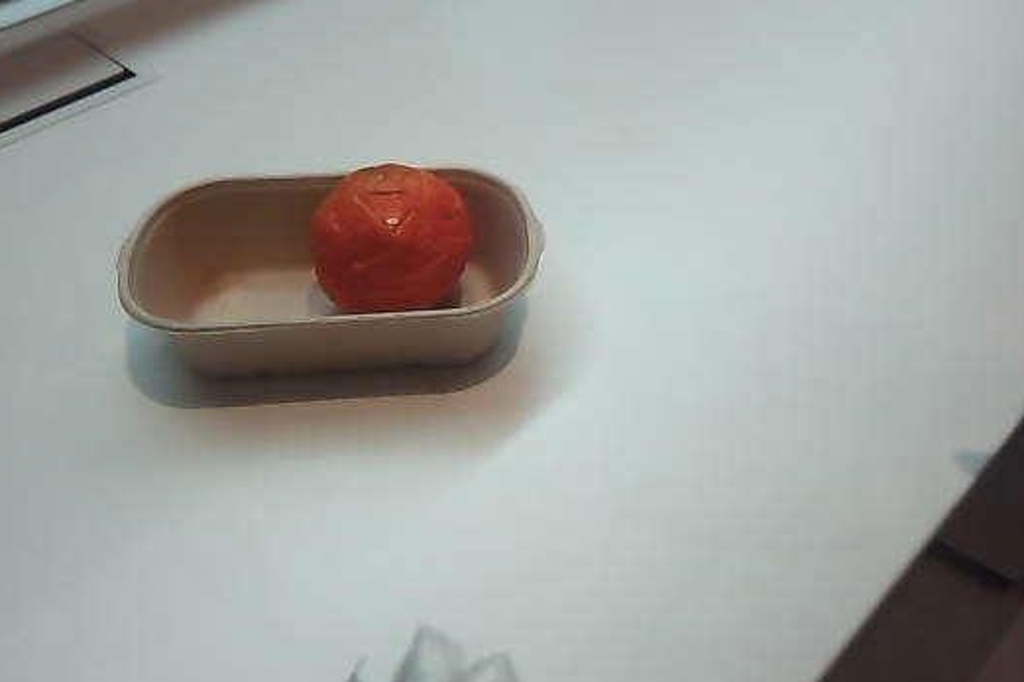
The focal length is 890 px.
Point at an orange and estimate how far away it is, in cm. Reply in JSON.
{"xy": [394, 228], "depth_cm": 39.2}
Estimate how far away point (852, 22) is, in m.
0.64
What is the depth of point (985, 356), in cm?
41.5
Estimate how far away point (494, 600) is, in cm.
33.7
